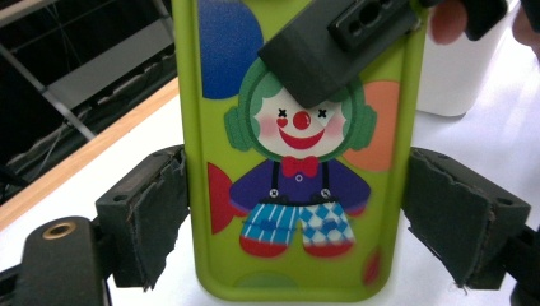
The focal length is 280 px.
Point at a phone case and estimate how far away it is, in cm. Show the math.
Position in the image: (297, 170)
Opposite edges: (186, 150), (408, 150)
Apparent size = 408 - 186 = 222 px
Physical size ≈ 6.9 cm
Depth = focal length * physical size / apparent size = 280 * 6.9 / 222 = 8.7 cm
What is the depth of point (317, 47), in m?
0.074
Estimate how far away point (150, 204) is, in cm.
6.5
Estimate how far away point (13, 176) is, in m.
1.265
